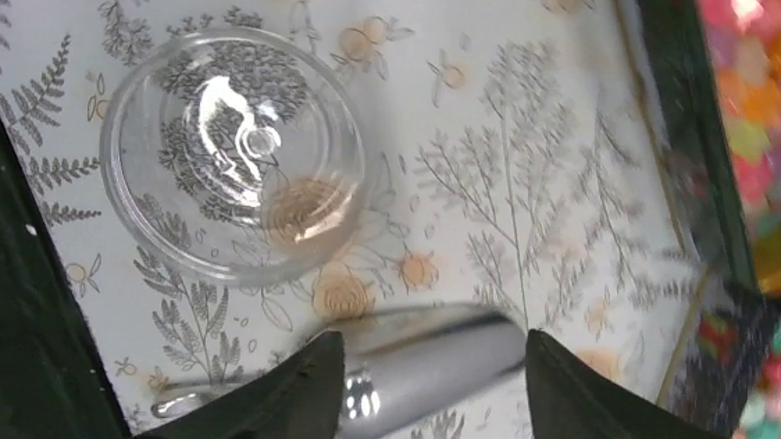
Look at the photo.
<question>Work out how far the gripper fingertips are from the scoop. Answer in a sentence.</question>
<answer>The scoop sits 0.110 m from the gripper's fingertips.</answer>
